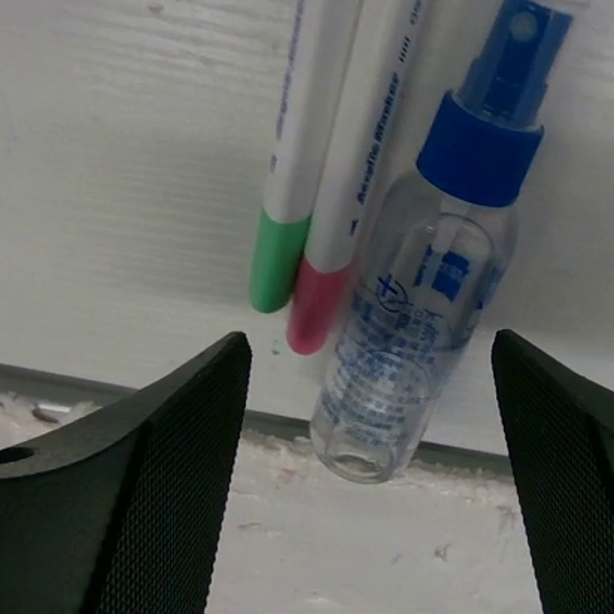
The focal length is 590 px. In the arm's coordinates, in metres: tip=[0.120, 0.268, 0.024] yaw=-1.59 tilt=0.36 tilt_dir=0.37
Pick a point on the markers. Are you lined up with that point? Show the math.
Markers: pixel (373, 122)
Where the gripper would land: (371, 336)
Error right in the image ≈ -0.001 m
Error up in the image ≈ 0.052 m
Image right, in the arm's axes = (cos(yaw), sin(yaw)) = (cos(-1.59), sin(-1.59)) = (-0.019, -1.000)
Image up, in the arm's axes = (-sin(yaw), cos(yaw)) = (1.000, -0.019)
Move = error right × image right + error up × image up = -0.001 × (-0.019, -1.000) + 0.052 × (1.000, -0.019) = (0.052, 0.000) m
New position = tip + move = (0.120, 0.268) + (0.052, 0.000) = (0.172, 0.268) m
Length of the move = √(0.052² + 0.000²) = 0.052 m
Lined up (within 0.02 m)? 0.052 ≥ 0.02, so no
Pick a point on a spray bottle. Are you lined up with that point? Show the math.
Spray bottle: pixel (425, 301)
Where the gripper would land: (371, 336)
Error right in the image ≈ 0.014 m
Error up in the image ≈ 0.015 m
Image right, in the arm's axes = (cos(yaw), sin(yaw)) = (cos(-1.59), sin(-1.59)) = (-0.019, -1.000)
Image up, in the arm's axes = (-sin(yaw), cos(yaw)) = (1.000, -0.019)
Move = error right × image right + error up × image up = 0.014 × (-0.019, -1.000) + 0.015 × (1.000, -0.019) = (0.015, -0.014) m
New position = tip + move = (0.120, 0.268) + (0.015, -0.014) = (0.135, 0.254) m
Length of the move = √(0.015² + (-0.014)²) = 0.021 m
Lined up (within 0.02 m)? 0.021 ≥ 0.02, so no
